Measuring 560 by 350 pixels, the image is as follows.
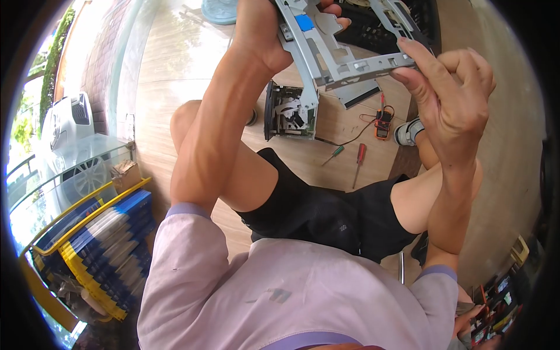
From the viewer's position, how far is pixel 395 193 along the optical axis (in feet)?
1.123

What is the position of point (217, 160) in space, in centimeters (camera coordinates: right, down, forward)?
(-7.9, -2.4, 21.2)

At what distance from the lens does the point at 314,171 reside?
73.5 cm

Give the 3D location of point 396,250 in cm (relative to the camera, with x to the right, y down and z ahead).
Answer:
(31.9, 19.5, 39.1)

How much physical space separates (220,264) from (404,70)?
0.309 m

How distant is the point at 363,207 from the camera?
1.320ft

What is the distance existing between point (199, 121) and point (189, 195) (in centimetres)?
10.3

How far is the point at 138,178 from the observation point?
2.697ft

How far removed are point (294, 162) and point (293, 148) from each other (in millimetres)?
62

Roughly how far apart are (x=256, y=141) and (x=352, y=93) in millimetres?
425

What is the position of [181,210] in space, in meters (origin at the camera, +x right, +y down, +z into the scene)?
(-0.142, 0.043, 0.225)

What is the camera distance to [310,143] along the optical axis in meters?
0.686

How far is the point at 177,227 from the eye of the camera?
201mm

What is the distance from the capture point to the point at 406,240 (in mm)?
379

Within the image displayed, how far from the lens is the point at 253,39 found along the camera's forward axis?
0.419 ft

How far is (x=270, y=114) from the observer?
59.2 cm
